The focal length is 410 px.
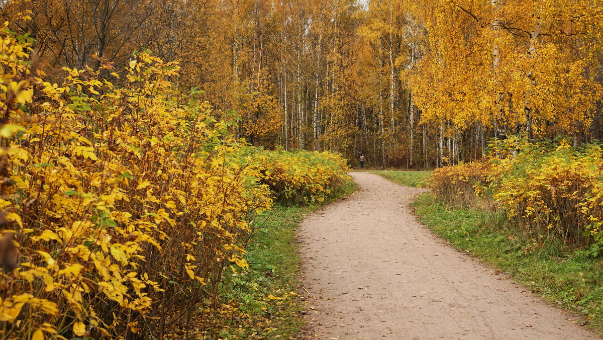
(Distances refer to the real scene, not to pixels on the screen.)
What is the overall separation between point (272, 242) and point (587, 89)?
46.7 feet

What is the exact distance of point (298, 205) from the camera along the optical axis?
39.8ft

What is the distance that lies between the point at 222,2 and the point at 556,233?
2667cm

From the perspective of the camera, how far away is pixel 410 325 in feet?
13.9

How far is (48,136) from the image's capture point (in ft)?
9.10

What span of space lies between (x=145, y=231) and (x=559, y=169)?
6.19 meters

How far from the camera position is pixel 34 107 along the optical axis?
283cm

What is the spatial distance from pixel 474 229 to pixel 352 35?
91.7ft

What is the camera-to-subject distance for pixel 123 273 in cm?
246

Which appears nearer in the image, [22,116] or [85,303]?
[22,116]

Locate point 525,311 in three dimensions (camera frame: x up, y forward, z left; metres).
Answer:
(-1.60, 4.62, -2.54)

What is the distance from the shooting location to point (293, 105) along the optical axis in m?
32.2

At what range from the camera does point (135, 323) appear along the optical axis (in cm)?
250

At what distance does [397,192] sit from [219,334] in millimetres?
12891

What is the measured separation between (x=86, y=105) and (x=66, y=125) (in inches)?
11.1

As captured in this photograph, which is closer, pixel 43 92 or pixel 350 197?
pixel 43 92

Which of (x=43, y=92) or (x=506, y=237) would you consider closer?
(x=43, y=92)

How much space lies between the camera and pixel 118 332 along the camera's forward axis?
2.86 m

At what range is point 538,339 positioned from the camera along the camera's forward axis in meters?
3.90

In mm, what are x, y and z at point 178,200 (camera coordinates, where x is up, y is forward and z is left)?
(-261, 3434, 1036)

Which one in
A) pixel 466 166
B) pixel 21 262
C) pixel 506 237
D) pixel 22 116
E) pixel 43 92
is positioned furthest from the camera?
pixel 466 166

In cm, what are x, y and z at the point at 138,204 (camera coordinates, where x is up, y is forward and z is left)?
(-26, 312, 125)

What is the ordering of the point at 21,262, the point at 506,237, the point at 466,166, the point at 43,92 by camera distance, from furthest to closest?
the point at 466,166 > the point at 506,237 > the point at 43,92 > the point at 21,262
